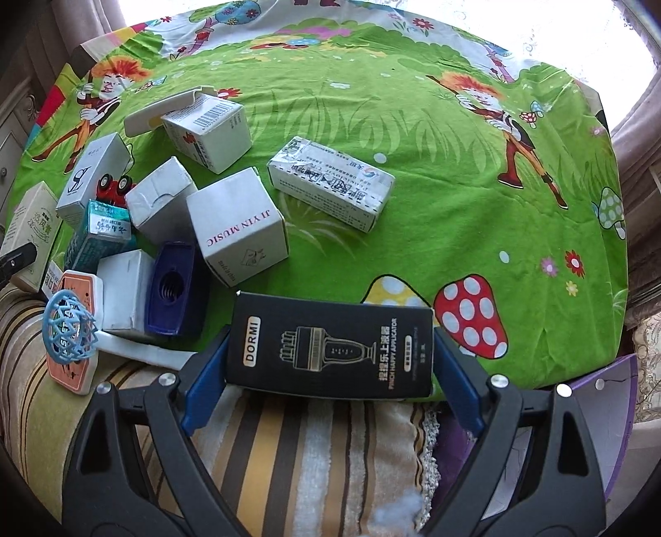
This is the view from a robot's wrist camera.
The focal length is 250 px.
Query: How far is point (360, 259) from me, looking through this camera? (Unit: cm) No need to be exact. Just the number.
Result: 15
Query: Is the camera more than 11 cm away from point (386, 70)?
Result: yes
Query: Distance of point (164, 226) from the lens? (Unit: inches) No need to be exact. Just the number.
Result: 5
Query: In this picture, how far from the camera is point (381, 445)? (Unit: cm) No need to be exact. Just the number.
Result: 9
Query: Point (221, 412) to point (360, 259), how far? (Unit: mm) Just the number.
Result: 112
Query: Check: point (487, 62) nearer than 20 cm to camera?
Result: no
